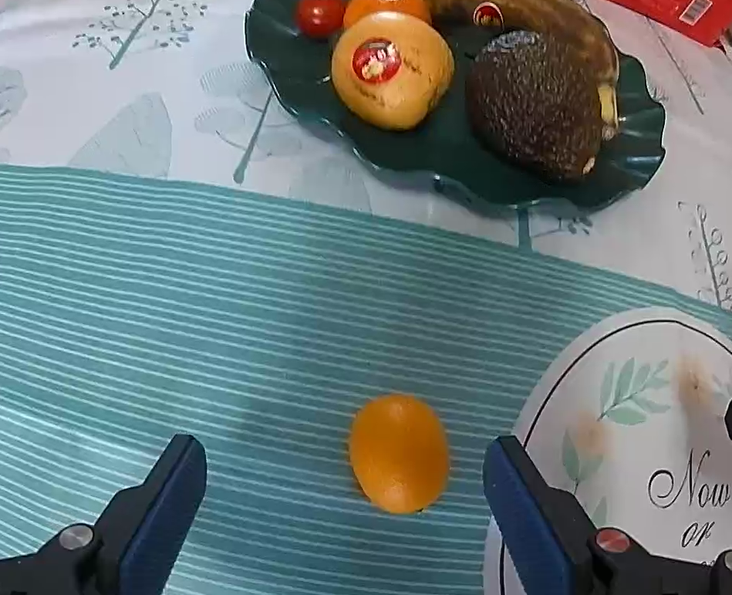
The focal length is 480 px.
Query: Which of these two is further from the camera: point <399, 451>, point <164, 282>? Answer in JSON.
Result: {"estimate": "point <164, 282>"}
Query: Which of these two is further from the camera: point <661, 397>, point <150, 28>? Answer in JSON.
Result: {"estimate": "point <150, 28>"}
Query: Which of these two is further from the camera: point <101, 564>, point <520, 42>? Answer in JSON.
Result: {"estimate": "point <520, 42>"}
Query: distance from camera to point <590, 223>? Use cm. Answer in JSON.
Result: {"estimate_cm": 21.4}
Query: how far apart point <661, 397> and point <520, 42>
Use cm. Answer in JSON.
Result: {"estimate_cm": 16.6}
